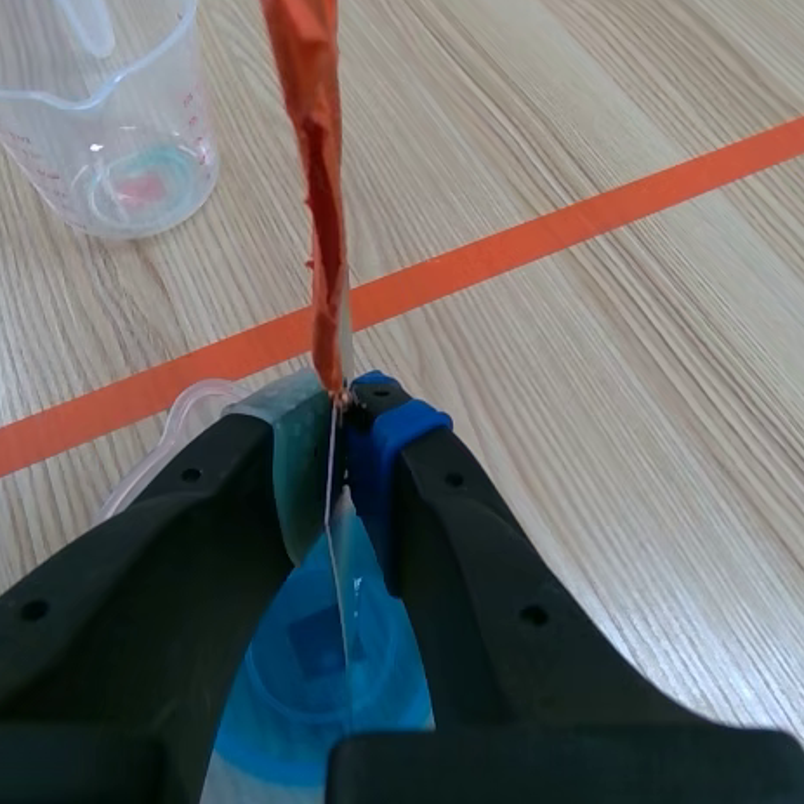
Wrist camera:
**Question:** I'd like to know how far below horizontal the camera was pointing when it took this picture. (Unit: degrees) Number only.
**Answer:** 64

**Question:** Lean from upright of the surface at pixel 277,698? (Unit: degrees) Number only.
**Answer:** 82

